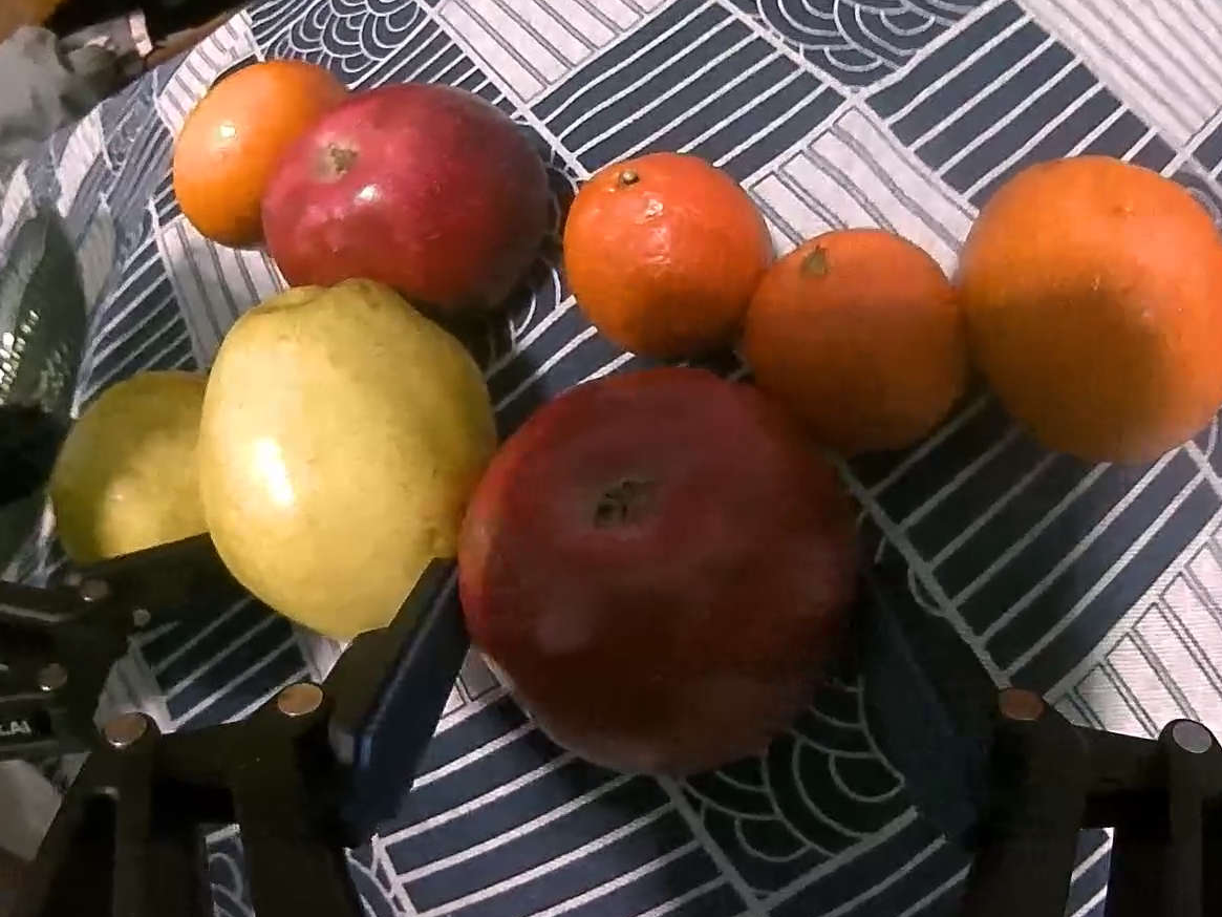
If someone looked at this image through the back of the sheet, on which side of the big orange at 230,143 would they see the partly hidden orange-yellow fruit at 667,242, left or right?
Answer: left
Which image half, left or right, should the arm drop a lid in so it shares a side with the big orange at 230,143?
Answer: left
